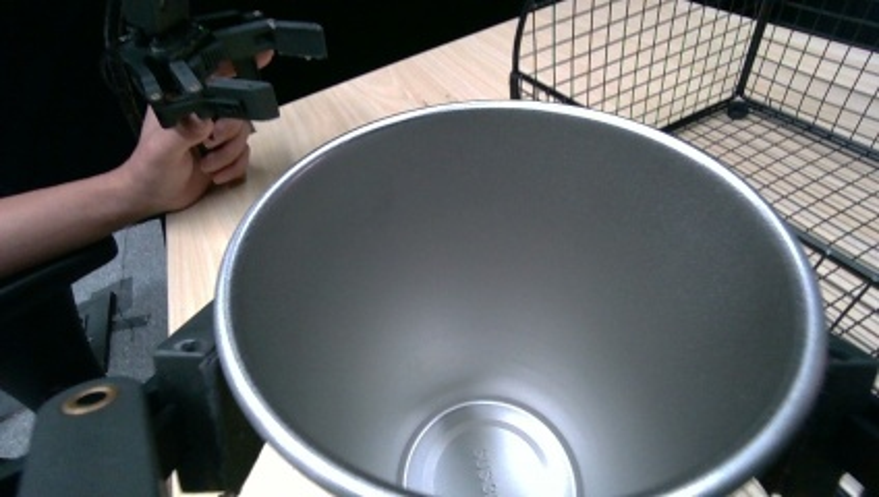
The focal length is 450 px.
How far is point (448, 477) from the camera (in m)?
0.110
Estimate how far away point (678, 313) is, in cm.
8.4
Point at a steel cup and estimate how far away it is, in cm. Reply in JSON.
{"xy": [519, 301], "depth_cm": 11.1}
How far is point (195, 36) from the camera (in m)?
0.319
